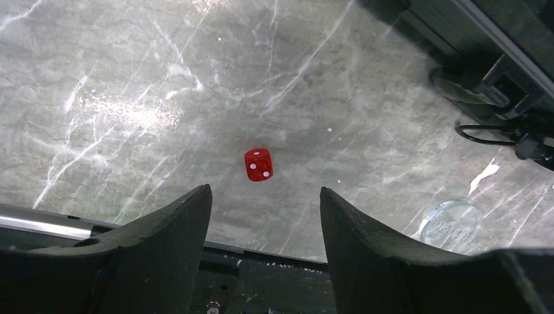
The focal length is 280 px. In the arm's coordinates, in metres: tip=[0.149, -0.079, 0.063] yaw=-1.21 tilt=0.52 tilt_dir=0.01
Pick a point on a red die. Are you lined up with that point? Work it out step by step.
Red die: at (259, 164)
Where the gripper would land: (255, 160)
Gap right in the image ≈ 0.003 m
Gap up in the image ≈ -0.003 m
Image right, in the arm's axes = (cos(yaw), sin(yaw)) = (cos(-1.21), sin(-1.21)) = (0.353, -0.936)
Image up, in the arm's axes = (-sin(yaw), cos(yaw)) = (0.936, 0.353)
Move = gap right * image right + gap up * image up = 0.003 * (0.353, -0.936) + (-0.003) * (0.936, 0.353) = (-0.002, -0.004) m
New position = tip + move = (0.149, -0.079) + (-0.002, -0.004) = (0.147, -0.083) m
Length of the move = sqrt((-0.002)^2 + (-0.004)^2) = 0.004 m
Lined up (within 0.02 m)? 0.004 < 0.02, so yes
